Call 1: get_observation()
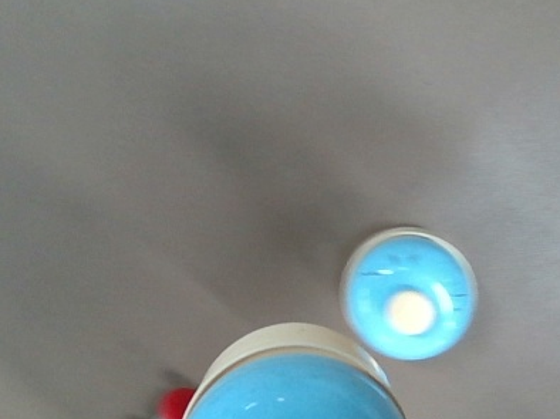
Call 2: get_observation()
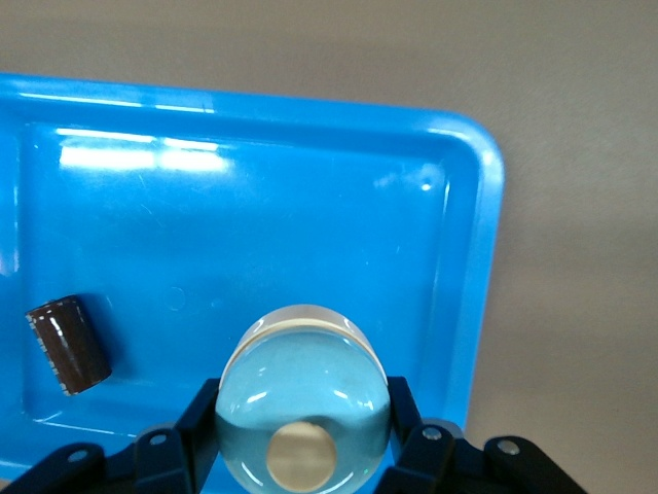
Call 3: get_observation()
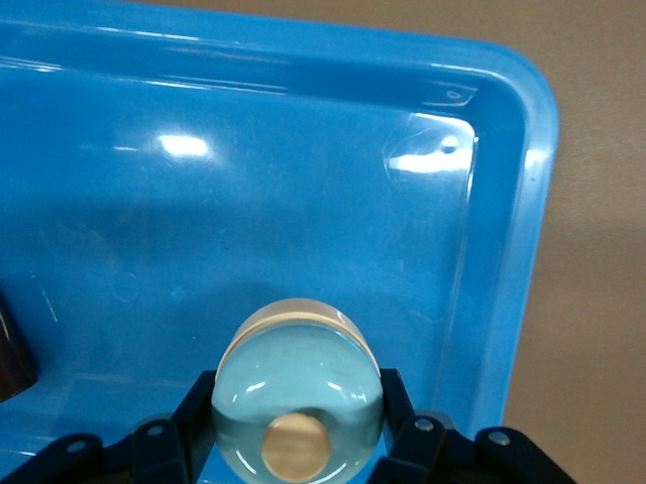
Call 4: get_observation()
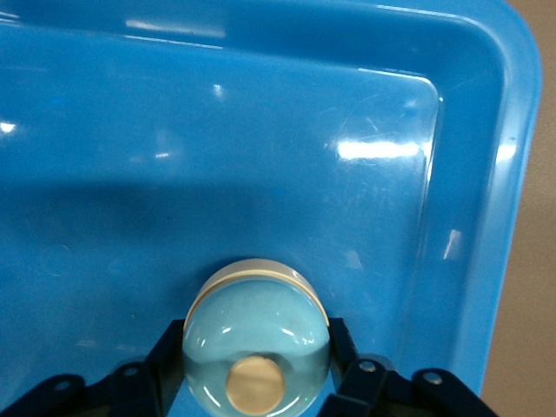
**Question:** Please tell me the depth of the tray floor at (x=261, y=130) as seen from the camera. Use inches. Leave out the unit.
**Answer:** 6.1

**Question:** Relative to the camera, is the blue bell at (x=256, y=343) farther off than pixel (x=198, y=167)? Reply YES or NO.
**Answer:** NO

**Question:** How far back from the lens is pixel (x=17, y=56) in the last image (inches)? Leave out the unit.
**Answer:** 6.1

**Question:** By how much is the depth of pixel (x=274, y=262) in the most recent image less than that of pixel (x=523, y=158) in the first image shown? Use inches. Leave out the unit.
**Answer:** 4.1

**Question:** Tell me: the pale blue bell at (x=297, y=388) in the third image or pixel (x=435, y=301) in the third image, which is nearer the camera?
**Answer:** pale blue bell at (x=297, y=388) in the third image

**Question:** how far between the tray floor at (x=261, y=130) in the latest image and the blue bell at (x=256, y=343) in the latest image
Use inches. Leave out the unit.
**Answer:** 3.6

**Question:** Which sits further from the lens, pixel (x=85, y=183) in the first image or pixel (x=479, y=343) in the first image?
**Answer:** pixel (x=85, y=183) in the first image

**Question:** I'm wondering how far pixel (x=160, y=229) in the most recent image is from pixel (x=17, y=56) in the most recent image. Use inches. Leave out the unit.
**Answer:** 4.1

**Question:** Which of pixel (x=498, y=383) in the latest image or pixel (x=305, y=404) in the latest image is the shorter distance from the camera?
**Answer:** pixel (x=305, y=404) in the latest image

